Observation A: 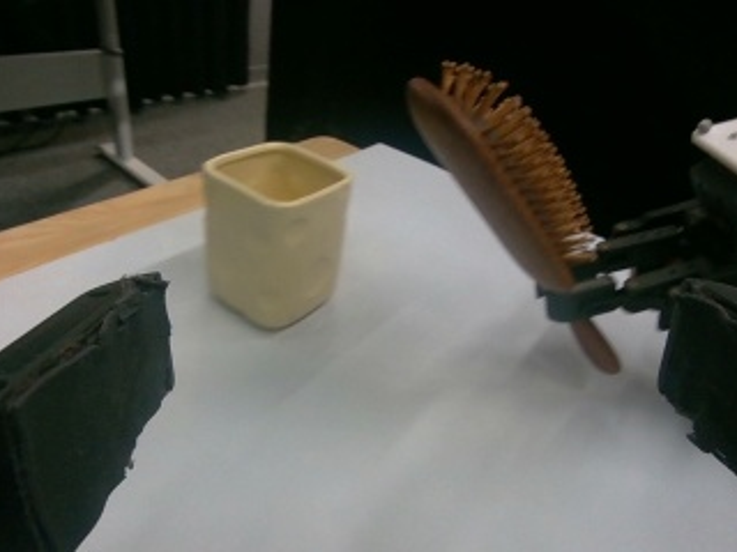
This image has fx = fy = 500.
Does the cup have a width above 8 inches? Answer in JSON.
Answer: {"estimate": false}
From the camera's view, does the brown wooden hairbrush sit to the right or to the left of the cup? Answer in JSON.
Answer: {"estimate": "right"}
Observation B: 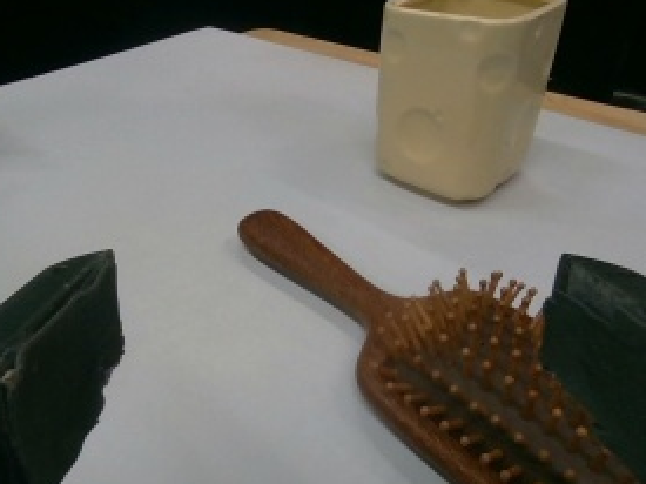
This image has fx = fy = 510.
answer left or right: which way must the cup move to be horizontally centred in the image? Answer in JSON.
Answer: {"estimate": "left"}
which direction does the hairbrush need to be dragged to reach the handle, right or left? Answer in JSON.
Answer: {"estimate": "left"}
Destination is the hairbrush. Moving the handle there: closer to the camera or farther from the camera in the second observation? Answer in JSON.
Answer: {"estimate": "closer"}
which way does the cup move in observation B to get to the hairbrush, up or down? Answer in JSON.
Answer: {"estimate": "down"}
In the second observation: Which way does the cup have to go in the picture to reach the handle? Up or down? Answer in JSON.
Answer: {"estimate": "down"}
